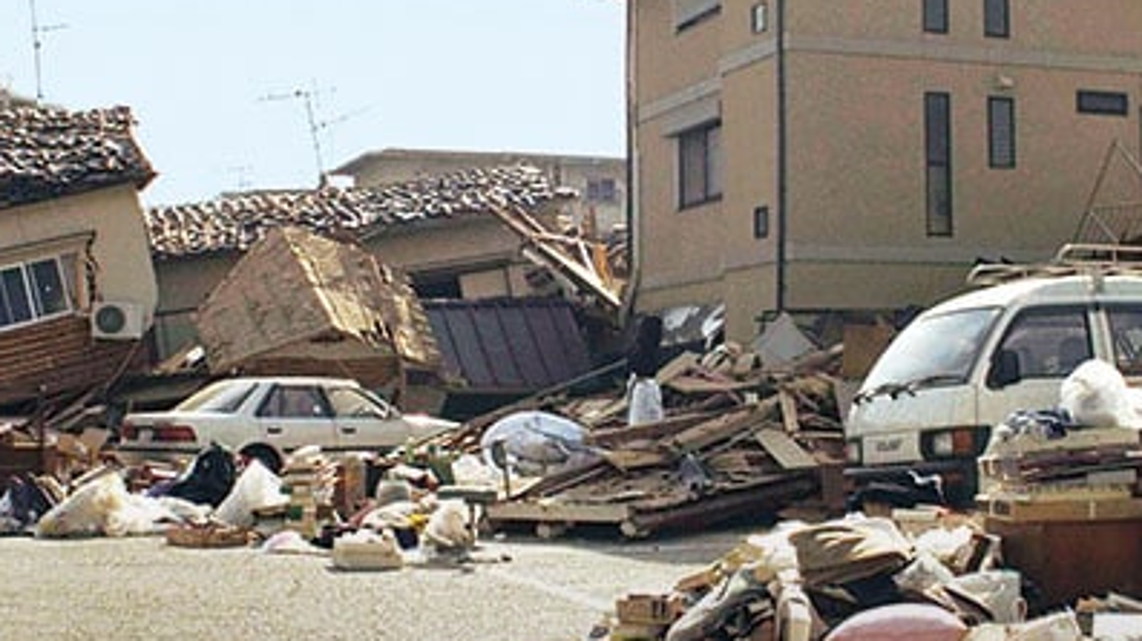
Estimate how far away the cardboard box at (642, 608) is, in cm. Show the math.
Edge pixels: (612, 610), (679, 607)
Real span ≈ 31.7 cm
Apparent span = √((679 − 612)² + (610 − 607)²) = 67 px
Focal length ≈ 1590 px
Depth = focal length × real span ÷ apparent span = 1590 × 31.7 ÷ 67 = 752.3 cm
